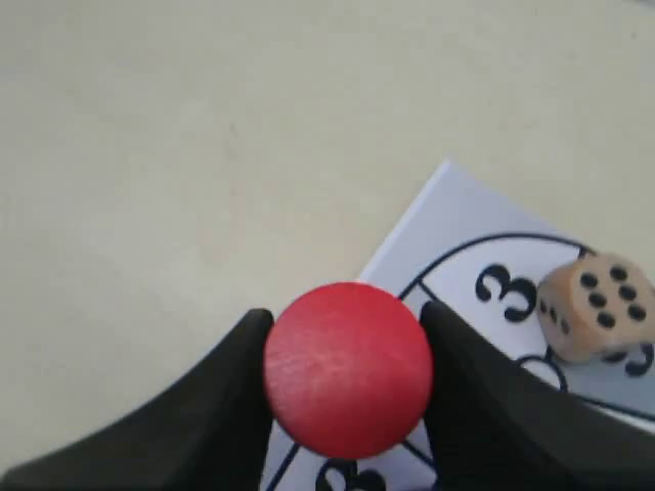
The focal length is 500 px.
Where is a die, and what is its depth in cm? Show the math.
Position in the image: (597, 301)
Opposite edges: (582, 258), (610, 352)
Apparent size = √((610 - 582)² + (352 - 258)²) = 98 px
Physical size ≈ 3.1 cm
Distance = focal length · physical size / apparent size = 500 · 3.1 / 98 = 15.8 cm
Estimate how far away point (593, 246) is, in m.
0.203
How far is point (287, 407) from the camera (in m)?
0.097
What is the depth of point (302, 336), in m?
0.103
